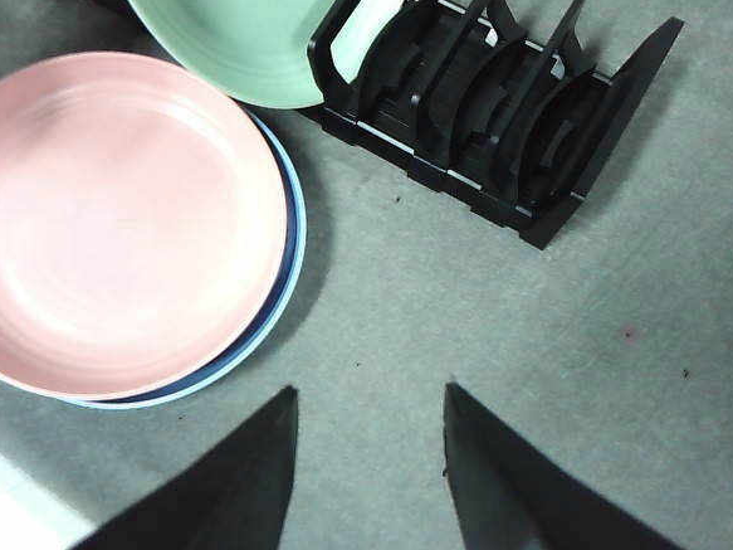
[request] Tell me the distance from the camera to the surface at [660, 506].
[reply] 31.1 cm.
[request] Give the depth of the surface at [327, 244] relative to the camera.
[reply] 35.5 cm.
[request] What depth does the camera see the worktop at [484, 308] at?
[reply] 34.1 cm.
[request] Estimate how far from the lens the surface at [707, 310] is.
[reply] 33.6 cm.
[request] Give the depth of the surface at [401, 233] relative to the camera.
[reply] 35.5 cm.
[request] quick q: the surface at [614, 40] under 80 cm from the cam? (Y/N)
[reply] Y.
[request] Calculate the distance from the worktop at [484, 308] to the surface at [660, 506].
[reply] 14.1 cm.
